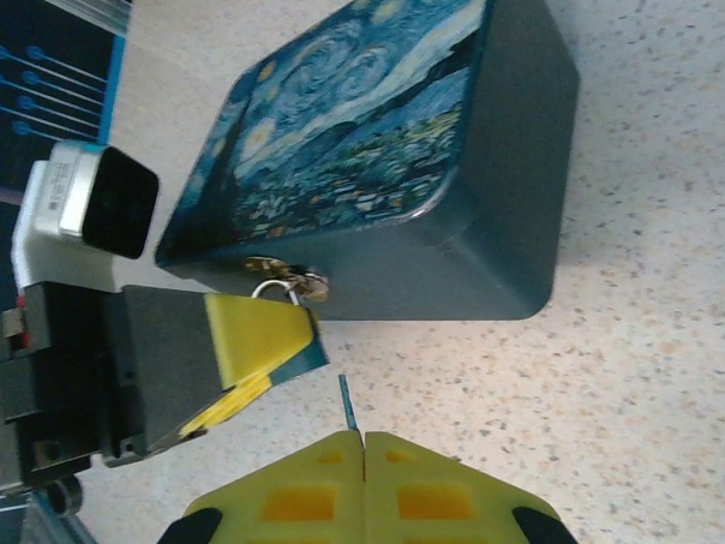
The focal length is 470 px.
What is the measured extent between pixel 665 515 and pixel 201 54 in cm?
52.7

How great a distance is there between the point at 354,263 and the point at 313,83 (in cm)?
8.3

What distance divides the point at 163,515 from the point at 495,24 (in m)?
0.442

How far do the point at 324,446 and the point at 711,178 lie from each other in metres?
0.172

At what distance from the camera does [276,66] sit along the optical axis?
22.9cm

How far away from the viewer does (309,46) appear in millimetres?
213

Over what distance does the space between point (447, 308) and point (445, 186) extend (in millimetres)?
83

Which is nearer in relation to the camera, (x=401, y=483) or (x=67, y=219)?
(x=401, y=483)

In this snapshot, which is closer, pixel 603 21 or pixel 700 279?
pixel 700 279

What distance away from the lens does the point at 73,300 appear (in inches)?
6.63

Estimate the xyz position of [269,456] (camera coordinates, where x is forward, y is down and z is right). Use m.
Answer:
(0.314, 0.125, -0.063)

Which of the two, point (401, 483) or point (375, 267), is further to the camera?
point (375, 267)

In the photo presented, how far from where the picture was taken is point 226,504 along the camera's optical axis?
64 millimetres

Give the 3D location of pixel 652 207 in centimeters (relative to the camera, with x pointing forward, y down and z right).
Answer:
(18.2, -2.5, 11.2)

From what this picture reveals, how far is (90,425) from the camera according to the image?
17.0 cm

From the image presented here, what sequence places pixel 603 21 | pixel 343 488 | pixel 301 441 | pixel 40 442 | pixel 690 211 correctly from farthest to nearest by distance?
pixel 301 441, pixel 603 21, pixel 690 211, pixel 40 442, pixel 343 488

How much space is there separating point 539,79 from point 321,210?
9.1cm

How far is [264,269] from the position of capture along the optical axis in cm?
18.4

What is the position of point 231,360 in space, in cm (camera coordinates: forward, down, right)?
(16.1, 3.1, -4.5)

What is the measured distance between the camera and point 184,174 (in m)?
0.473

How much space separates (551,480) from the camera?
191 mm

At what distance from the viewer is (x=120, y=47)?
0.737m

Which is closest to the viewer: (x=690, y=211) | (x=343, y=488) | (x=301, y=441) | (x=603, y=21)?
(x=343, y=488)
